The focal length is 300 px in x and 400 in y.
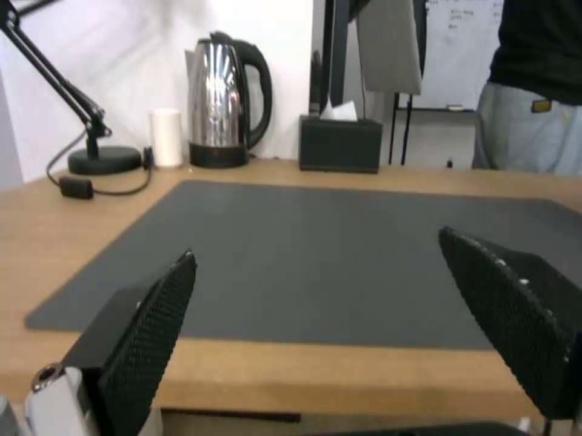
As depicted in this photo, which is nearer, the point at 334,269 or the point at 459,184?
the point at 334,269

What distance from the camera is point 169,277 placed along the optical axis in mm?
99

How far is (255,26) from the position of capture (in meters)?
0.761

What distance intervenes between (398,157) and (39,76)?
2647mm

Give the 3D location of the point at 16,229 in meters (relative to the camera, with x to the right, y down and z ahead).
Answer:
(-0.360, 0.007, 0.389)

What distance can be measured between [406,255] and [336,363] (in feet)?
0.620

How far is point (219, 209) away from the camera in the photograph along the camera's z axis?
481 millimetres

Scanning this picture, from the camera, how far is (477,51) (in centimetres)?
237.6

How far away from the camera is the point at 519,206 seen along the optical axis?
559mm

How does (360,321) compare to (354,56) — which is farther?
(354,56)

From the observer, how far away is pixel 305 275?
1.057ft

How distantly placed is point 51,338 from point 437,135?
3.084 metres

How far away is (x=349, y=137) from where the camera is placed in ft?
2.335

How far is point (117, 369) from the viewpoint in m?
0.073

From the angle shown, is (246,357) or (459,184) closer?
(246,357)

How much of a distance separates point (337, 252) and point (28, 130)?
96.5cm

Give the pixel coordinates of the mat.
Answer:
[340,260]

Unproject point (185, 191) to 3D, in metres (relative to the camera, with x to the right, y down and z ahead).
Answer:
(-0.192, -0.043, 0.549)
